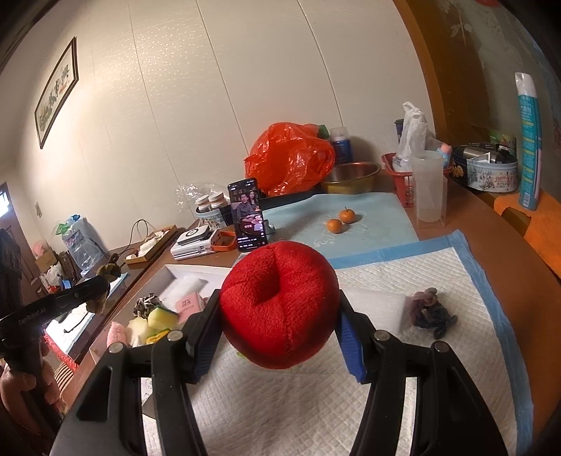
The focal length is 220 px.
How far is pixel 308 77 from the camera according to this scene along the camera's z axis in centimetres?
62.9

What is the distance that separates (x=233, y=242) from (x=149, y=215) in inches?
33.56

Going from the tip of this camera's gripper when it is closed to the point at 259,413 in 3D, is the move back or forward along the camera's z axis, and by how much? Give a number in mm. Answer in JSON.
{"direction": "forward", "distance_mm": 57}

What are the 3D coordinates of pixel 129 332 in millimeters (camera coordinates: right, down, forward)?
(-289, 186, 316)

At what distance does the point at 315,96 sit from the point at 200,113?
0.472 m

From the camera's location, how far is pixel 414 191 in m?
0.381

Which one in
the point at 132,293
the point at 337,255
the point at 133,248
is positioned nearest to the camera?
the point at 337,255

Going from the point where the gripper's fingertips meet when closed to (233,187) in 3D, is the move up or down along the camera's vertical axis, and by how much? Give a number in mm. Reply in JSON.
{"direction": "up", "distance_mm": 151}

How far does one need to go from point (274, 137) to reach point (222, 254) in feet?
1.172

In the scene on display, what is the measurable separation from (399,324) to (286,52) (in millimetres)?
878

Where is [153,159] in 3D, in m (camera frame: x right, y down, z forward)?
(-0.629, -0.390, 0.906)

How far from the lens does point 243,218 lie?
0.482 m

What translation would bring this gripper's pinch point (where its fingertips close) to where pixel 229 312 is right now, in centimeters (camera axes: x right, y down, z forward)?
(-2.4, -0.2, -3.5)

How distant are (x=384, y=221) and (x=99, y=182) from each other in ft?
5.228

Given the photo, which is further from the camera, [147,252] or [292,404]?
[147,252]

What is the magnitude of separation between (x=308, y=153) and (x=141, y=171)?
918 millimetres

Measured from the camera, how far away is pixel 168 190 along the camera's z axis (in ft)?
3.248

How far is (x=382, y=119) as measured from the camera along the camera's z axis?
2.151 ft

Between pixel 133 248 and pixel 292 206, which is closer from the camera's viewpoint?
pixel 292 206

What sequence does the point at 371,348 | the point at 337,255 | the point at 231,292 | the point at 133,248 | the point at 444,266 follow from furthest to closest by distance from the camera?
1. the point at 133,248
2. the point at 337,255
3. the point at 444,266
4. the point at 231,292
5. the point at 371,348

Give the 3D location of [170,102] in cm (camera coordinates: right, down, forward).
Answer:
(-48.7, -60.2, 74.5)

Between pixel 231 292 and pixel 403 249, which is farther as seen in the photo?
pixel 403 249

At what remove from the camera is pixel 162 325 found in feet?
0.997

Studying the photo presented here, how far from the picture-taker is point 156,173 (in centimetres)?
94.6

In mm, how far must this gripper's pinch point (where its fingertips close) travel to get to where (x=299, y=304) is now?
40

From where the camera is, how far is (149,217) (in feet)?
3.620

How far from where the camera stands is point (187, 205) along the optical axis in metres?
0.898
